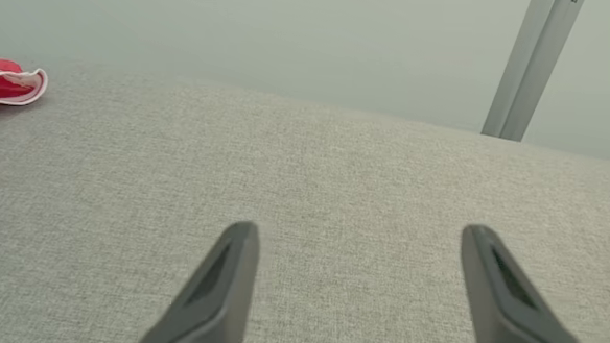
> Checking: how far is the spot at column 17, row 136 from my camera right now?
around 33.7 cm
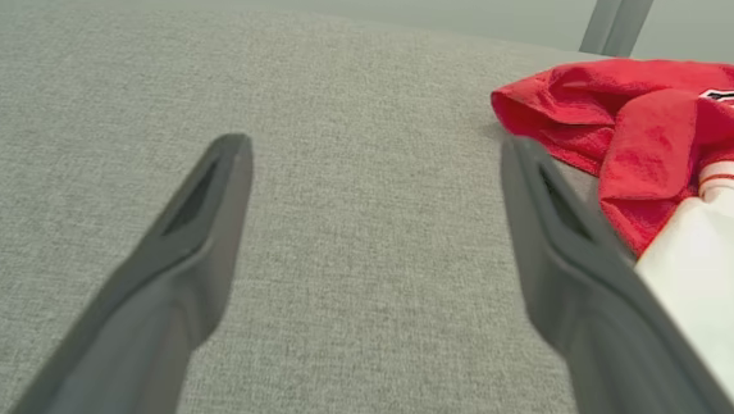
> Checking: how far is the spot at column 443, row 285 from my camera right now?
around 26.2 cm
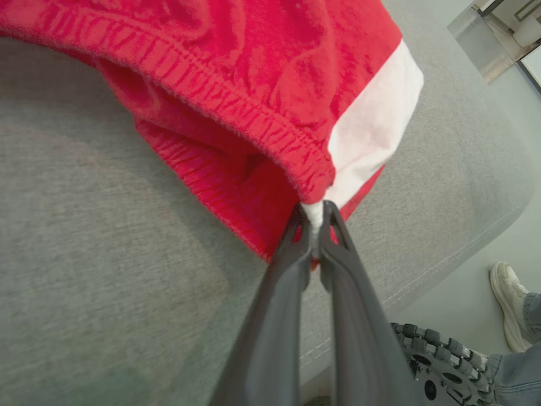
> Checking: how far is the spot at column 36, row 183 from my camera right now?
around 10.6 cm
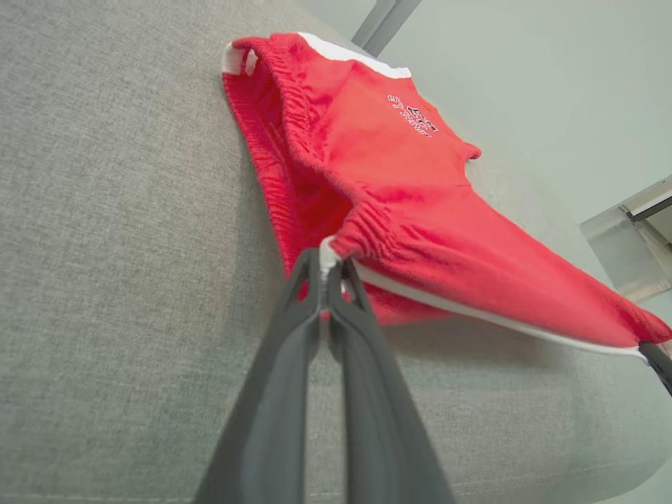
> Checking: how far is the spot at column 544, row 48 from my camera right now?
around 74.8 cm
